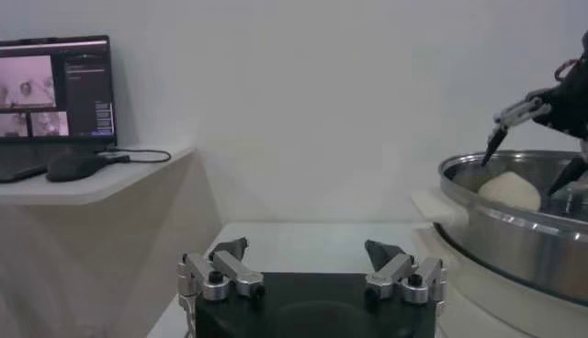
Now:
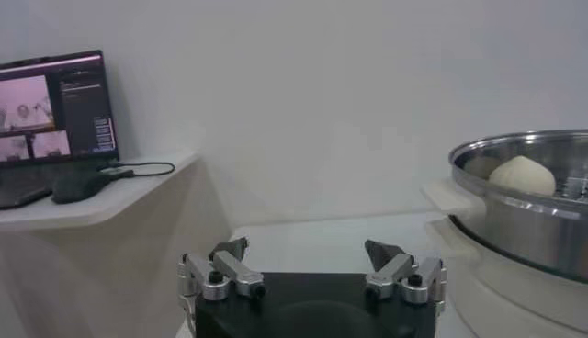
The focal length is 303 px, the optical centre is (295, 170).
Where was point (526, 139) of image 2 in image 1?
[514, 157]
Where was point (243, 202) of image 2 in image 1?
[235, 197]
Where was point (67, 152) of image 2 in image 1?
[66, 133]
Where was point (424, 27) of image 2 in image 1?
[428, 40]
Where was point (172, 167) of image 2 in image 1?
[168, 156]
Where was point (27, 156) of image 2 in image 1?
[25, 134]
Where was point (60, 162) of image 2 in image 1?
[57, 142]
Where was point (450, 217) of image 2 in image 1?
[435, 225]
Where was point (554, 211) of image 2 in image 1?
[534, 226]
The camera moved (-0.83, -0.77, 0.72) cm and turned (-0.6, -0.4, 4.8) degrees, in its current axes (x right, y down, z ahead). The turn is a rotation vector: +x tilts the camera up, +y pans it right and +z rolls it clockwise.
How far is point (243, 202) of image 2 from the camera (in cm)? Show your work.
Match in image 1: (235, 197)
Lens distortion: small
With the camera's turn undone = (235, 197) rotated by (0.6, 0.4, -4.8) degrees = (240, 199)
Parallax in x = 240 - 243 = -3 px, too small to triangulate
Depth: about 76.4 cm
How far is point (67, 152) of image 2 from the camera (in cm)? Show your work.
Match in image 1: (66, 133)
Lens distortion: small
With the camera's turn undone = (66, 133) rotated by (0.6, 0.4, -4.8) degrees = (67, 149)
Parallax in y = 149 - 152 = -3 px, too small to triangulate
Depth: about 70.4 cm
